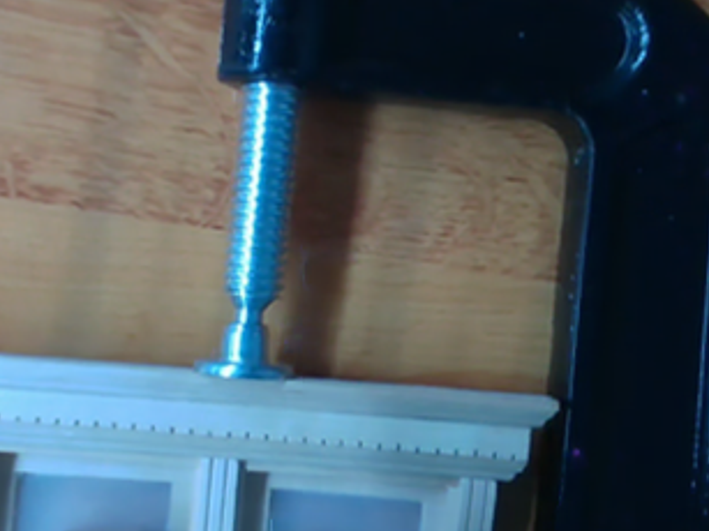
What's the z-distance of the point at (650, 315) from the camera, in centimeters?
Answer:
26.1
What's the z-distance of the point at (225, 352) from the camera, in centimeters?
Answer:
24.9
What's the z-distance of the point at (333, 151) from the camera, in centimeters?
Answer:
27.2
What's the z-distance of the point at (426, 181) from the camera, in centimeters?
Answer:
27.3
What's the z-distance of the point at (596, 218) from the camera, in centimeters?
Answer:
26.0
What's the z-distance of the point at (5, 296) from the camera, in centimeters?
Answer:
27.0
